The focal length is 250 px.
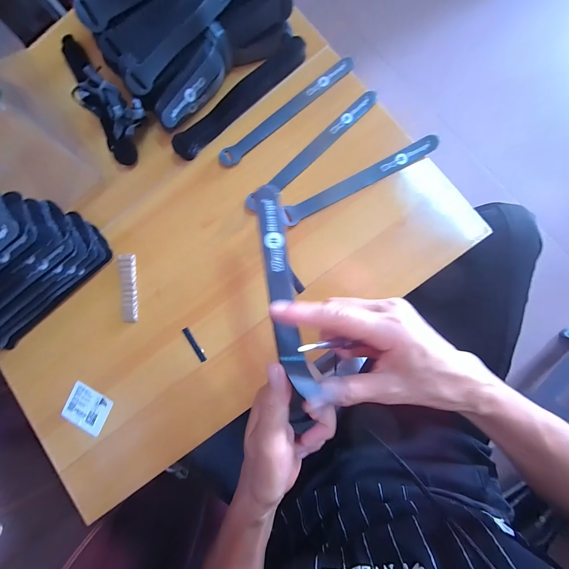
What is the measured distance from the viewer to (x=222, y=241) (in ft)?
1.038

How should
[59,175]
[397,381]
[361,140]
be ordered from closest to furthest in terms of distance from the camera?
[397,381]
[361,140]
[59,175]

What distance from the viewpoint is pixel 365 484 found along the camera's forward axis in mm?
296

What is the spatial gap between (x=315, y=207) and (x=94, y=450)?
41.2 centimetres

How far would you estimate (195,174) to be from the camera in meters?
0.321

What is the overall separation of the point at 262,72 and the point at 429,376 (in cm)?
38.0

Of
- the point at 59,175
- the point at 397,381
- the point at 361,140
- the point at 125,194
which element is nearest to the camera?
the point at 397,381

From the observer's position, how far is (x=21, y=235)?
0.241 meters

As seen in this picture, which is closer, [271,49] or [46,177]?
[271,49]

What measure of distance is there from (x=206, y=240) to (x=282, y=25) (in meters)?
0.267

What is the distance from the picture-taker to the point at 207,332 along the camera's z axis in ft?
1.021

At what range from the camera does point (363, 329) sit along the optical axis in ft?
0.553

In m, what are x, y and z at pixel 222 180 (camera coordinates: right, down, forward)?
(-0.078, -0.130, 0.317)

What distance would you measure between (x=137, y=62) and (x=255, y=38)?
0.136 m

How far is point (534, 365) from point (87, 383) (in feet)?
3.444

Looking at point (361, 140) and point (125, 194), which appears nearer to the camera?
point (361, 140)

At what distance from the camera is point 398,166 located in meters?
0.291

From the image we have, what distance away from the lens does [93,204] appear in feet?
1.106

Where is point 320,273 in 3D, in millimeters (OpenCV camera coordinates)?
(43, -13, 298)

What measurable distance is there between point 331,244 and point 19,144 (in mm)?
447

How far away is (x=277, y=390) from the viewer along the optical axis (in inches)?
7.10

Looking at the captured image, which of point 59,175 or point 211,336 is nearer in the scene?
point 211,336

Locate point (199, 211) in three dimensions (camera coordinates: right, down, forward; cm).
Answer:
(-10.7, -9.1, 31.7)
